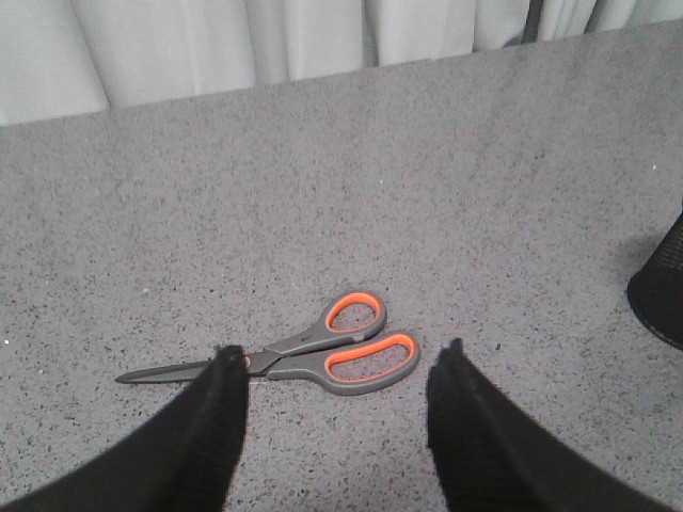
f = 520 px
Operator: How far back from the lens is the surface at (x=568, y=129)? [centimeters] Just the number.
Robot: 56.6
Operator: Roughly how far is the surface at (x=568, y=129) from the surface at (x=355, y=269) in the actual scene? [centimeters] Just the number.
Robot: 30.6
Operator: Which one is closer up, the surface at (x=355, y=269) or the surface at (x=597, y=136)?
Robot: surface at (x=355, y=269)
Operator: In three-dimensional space, how far apart are the surface at (x=597, y=136) and the surface at (x=264, y=46)? [centimeters] Just the number.
Robot: 36.9
Operator: How far is the surface at (x=226, y=182) from the surface at (x=85, y=303)? [centimeters] Just the number.
Robot: 15.8
Operator: I want to know how far the surface at (x=264, y=46) is from the camera. [centimeters] Just the number.
Robot: 57.5
Operator: Find the depth of the surface at (x=623, y=294). [centimeters] Just the number.
Robot: 41.4
